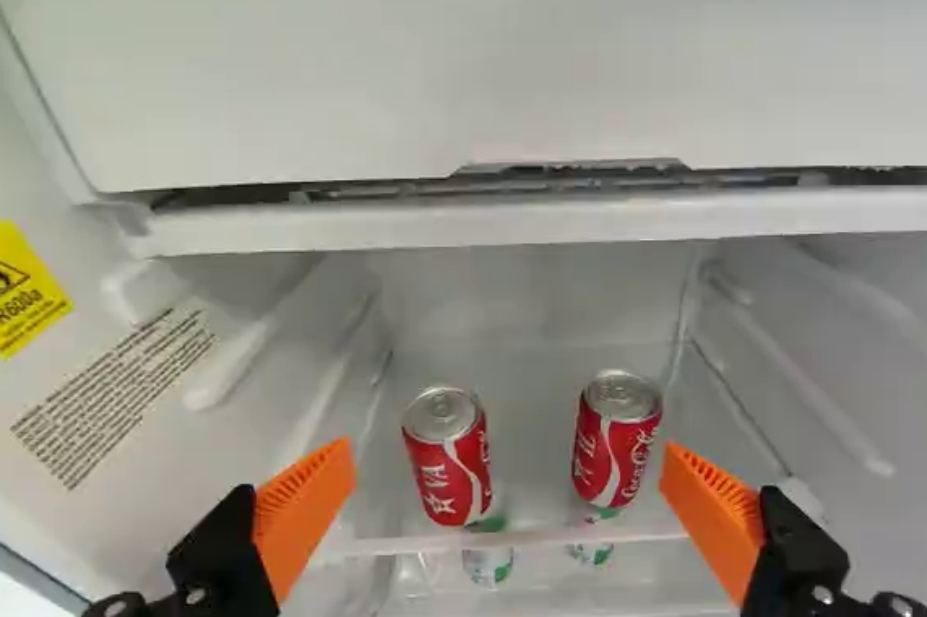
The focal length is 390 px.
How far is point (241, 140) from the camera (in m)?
0.119
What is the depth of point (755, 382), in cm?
37.1
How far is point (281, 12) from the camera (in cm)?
10.1
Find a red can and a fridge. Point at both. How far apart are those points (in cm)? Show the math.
Red can: pixel (620, 405), depth ≈ 26.4 cm
Fridge: pixel (296, 194), depth ≈ 14.6 cm
Gap in the image plane ≈ 18.2 cm
Depth gap = 26.4 - 14.6 = 11.8 cm
Straight-line distance = sqrt(gap in the image plane^2 + depth gap^2) = sqrt(18.2^2 + 11.8^2) = 21.7 cm
